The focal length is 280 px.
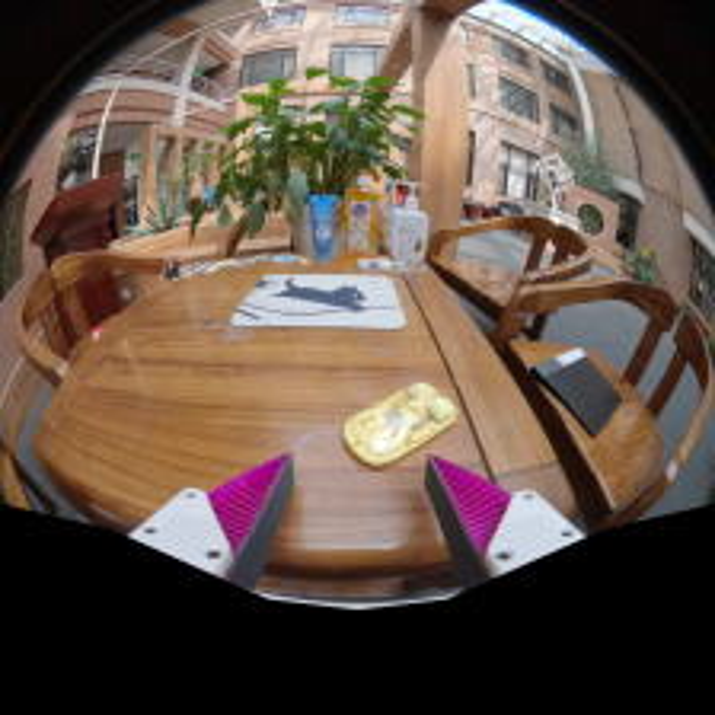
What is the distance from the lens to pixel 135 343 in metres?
0.34

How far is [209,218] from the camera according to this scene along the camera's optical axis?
2.52m

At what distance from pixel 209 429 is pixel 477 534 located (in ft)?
0.78

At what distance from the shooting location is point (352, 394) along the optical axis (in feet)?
0.92

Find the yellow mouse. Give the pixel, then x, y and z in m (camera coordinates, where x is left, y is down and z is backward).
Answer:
(400,422), at (-0.037, 0.058, -0.238)

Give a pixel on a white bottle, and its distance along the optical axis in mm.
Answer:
(406, 234), 606 mm

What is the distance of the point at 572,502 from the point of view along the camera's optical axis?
162mm

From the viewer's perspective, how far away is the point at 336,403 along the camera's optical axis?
26.8cm

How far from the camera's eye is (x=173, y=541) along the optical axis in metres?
0.06

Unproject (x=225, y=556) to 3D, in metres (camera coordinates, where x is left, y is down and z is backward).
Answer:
(0.041, 0.062, -0.062)

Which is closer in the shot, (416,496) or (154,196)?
(416,496)

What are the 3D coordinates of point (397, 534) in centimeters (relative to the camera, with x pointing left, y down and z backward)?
(-2.7, 12.3, -16.3)

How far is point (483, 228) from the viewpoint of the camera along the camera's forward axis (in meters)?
1.26

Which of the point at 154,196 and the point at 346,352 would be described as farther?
the point at 154,196

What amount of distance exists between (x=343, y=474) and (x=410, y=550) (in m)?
0.08

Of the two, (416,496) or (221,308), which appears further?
(221,308)

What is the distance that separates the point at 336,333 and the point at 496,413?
0.22 m

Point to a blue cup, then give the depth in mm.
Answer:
(323, 228), 603 mm

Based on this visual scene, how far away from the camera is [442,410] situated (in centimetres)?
24.9

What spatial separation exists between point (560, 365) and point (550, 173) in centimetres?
628.1

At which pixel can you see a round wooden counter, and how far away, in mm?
[193, 400], 255 mm

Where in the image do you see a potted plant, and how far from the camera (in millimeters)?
(304,135), 806 millimeters
